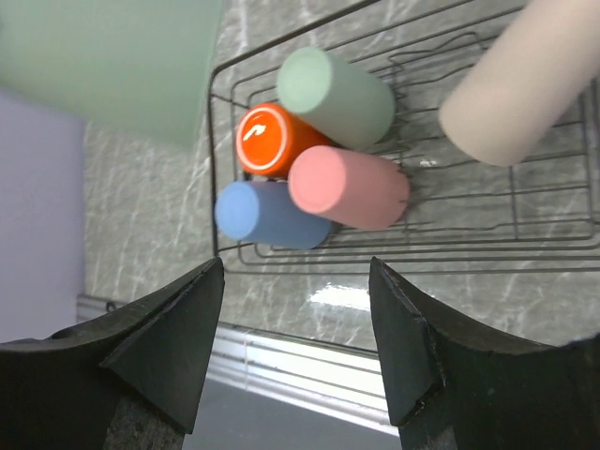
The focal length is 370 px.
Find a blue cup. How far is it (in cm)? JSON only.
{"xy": [255, 211], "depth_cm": 36.2}
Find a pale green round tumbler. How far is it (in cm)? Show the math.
Location: (330, 93)
Edges: (315, 127), (355, 66)
Size in pixels = √((355 − 315)² + (127 − 66)²) = 73 px
True size ≈ 6.9 cm
Distance from the camera = focal length × true size / size in pixels = 370 × 6.9 / 73 = 35.0 cm
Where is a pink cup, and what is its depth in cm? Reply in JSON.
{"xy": [357, 189], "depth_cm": 32.6}
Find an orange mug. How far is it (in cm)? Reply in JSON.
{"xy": [272, 136], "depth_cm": 40.7}
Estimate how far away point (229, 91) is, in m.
0.59
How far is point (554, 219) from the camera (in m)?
0.36
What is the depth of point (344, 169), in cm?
31.3
